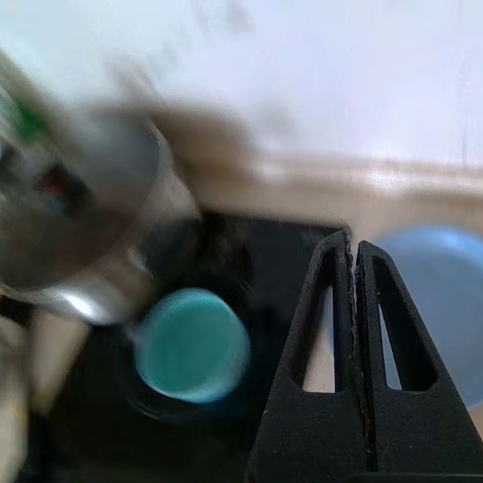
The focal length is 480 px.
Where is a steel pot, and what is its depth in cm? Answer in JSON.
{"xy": [50, 198], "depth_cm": 55.2}
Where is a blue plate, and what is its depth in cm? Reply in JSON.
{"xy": [469, 311], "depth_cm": 47.6}
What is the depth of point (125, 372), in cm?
55.2
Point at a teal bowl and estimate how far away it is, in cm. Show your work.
Pixel: (193, 345)
Opposite edges: (159, 392), (227, 304)
Apparent size = √((227 - 159)² + (392 - 304)²) = 111 px
Physical size ≈ 11.4 cm
Distance from the camera = focal length · physical size / apparent size = 480 · 11.4 / 111 = 49.3 cm
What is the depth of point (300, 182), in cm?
60.3
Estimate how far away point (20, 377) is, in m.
0.58
